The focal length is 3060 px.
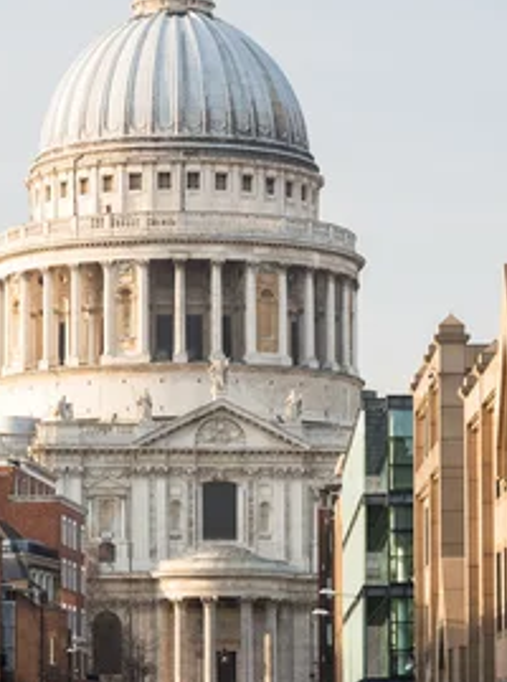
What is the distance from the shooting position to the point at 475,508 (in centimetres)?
5844

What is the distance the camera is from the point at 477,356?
61.3 m

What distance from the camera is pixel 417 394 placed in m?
73.6

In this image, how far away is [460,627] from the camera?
202ft

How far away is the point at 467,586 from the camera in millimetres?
60258

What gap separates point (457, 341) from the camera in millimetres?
64084

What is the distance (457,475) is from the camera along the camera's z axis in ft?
205

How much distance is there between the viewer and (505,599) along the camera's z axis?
5158cm
